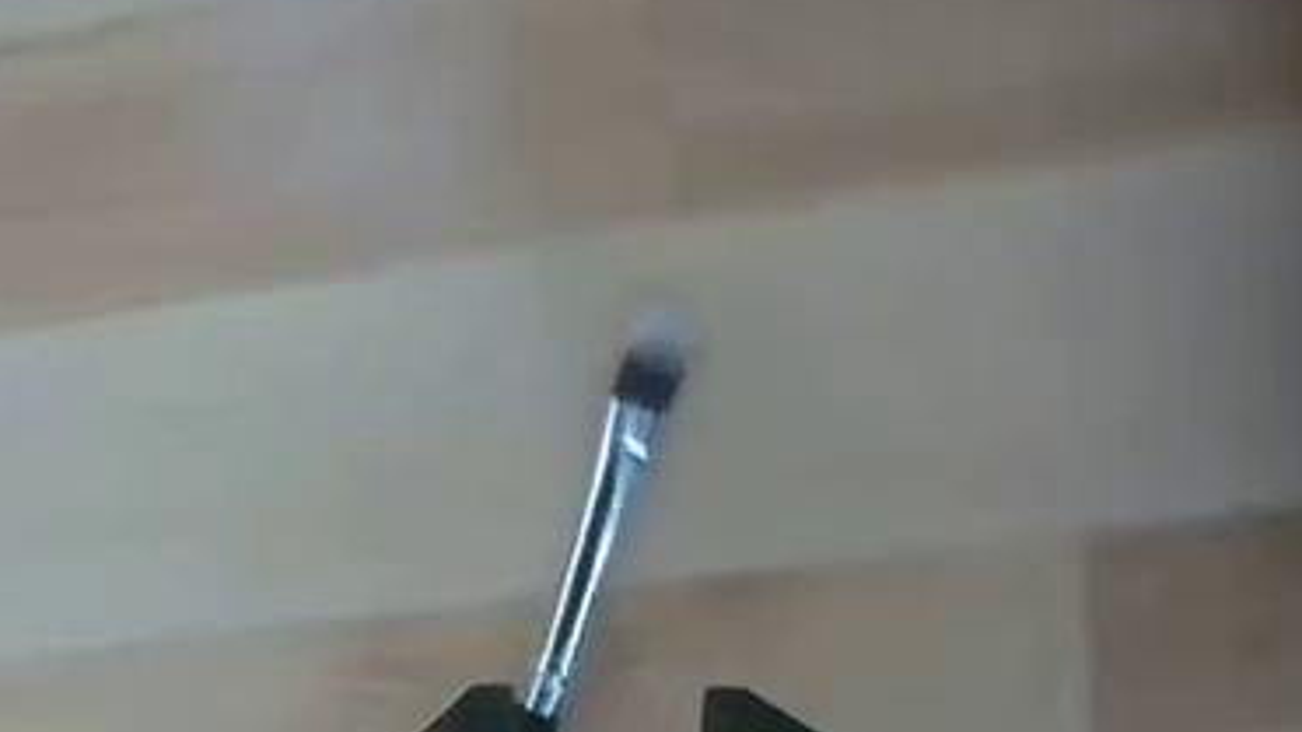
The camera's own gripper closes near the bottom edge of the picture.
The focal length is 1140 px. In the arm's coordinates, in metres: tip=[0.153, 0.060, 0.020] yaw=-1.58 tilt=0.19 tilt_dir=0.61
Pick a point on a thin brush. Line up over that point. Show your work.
Thin brush: pixel (596, 541)
Going straight down, the gripper lands at: (614, 601)
Error right in the image: about -0.003 m
Error up in the image: about 0.008 m
Image right, in the arm's axes = (cos(yaw), sin(yaw)) = (cos(-1.58), sin(-1.58)) = (-0.009, -1.000)
Image up, in the arm's axes = (-sin(yaw), cos(yaw)) = (1.000, -0.009)
Move = error right * image right + error up * image up = -0.003 * (-0.009, -1.000) + 0.008 * (1.000, -0.009) = (0.008, 0.003) m
Target = tip + move = (0.153, 0.060) + (0.008, 0.003) = (0.161, 0.063) m
Length of the move = sqrt(0.008^2 + 0.003^2) = 0.009 m
Lined up to begin with (within 0.02 m)? 0.009 < 0.02, so yes
